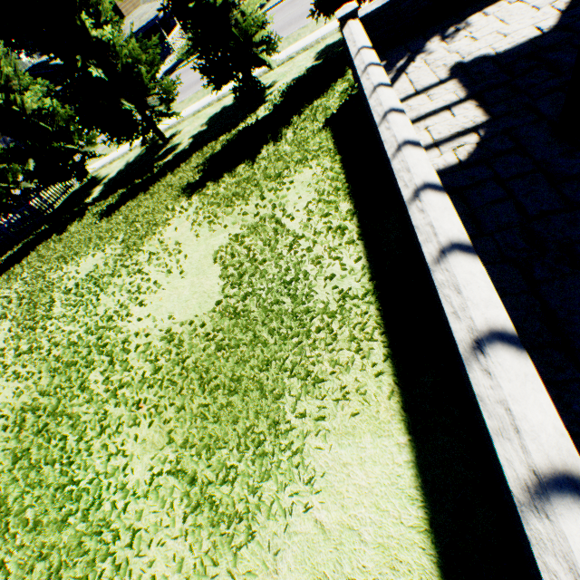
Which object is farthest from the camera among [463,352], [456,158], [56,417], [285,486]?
[56,417]

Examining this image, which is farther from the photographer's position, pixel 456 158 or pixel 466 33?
pixel 466 33

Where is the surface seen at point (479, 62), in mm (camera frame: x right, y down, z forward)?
(3166, -3801, 4836)

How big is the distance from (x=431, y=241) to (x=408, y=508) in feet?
7.19

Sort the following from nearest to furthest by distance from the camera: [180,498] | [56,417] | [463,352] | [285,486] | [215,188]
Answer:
[463,352], [285,486], [180,498], [56,417], [215,188]

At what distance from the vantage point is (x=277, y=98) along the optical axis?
452 inches

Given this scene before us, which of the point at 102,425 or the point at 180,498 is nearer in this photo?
the point at 180,498

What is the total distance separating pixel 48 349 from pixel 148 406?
387 cm

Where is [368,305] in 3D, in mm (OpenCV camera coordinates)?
(930, 188, 3441)

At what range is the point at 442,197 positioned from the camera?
8.93ft

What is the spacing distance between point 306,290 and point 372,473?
2.26 meters

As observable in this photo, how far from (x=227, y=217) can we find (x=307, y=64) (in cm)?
993

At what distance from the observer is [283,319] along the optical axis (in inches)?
152

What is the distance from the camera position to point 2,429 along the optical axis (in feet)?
17.2

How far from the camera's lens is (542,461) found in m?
1.50

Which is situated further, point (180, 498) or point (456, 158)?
point (456, 158)

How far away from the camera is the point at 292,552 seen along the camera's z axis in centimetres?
250

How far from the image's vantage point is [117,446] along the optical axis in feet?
12.9

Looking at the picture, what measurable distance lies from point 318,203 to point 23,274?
11045 mm

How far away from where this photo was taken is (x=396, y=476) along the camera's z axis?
2.46 m

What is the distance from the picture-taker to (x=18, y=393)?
5789mm

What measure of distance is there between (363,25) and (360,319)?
6740 millimetres

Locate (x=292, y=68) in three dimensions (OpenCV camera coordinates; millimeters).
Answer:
(100, -9796, 12820)
